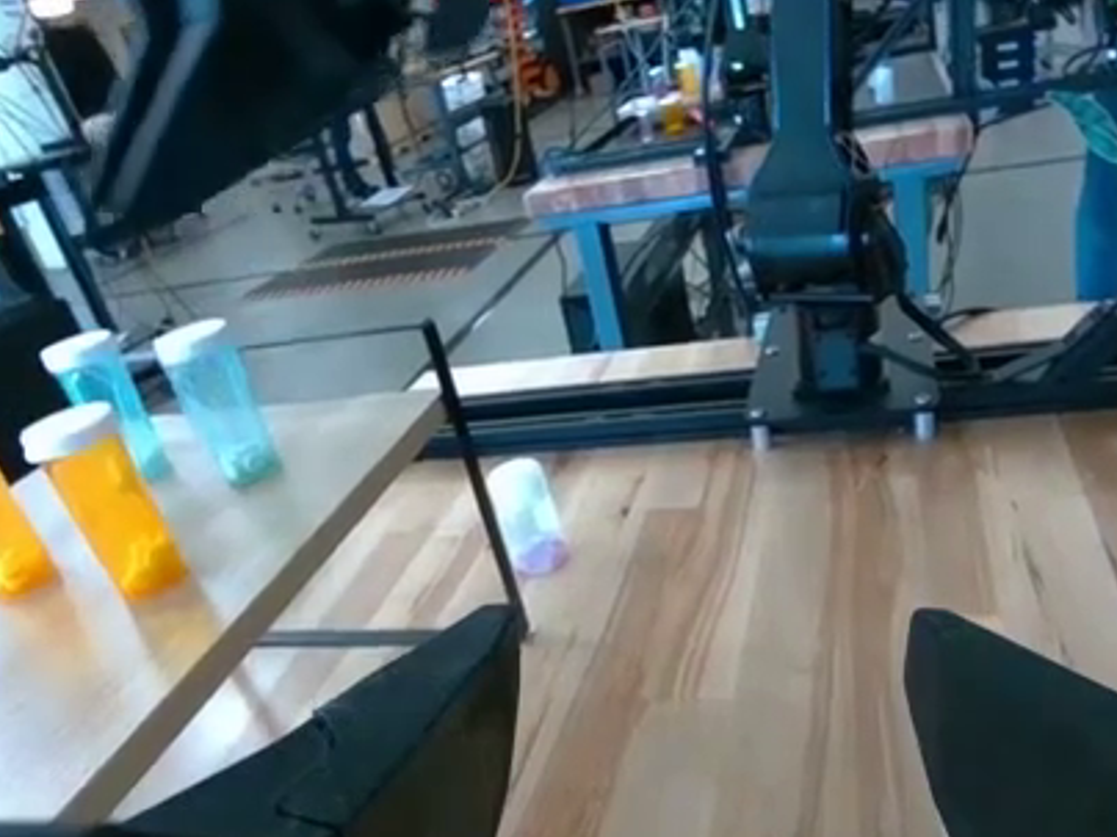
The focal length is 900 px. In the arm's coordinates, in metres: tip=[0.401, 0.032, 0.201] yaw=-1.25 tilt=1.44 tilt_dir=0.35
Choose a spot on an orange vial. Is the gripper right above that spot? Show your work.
Orange vial: pixel (70, 443)
Going straight down, the gripper lands: below the image
Error right in the image ≈ -0.200 m
Error up in the image ≈ 0.166 m
Image right, in the arm's axes = (cos(yaw), sin(yaw)) = (cos(-1.25), sin(-1.25)) = (0.315, -0.949)
Image up, in the arm's axes = (-sin(yaw), cos(yaw)) = (0.949, 0.315)
Move = error right × image right + error up × image up = -0.200 × (0.315, -0.949) + 0.166 × (0.949, 0.315) = (0.095, 0.242) m
Target = tip + move = (0.401, 0.032) + (0.095, 0.242) = (0.496, 0.274) m
Length of the move = √(0.095² + 0.242²) = 0.260 m
Lined up (within 0.02 m)? 0.260 ≥ 0.02, so no
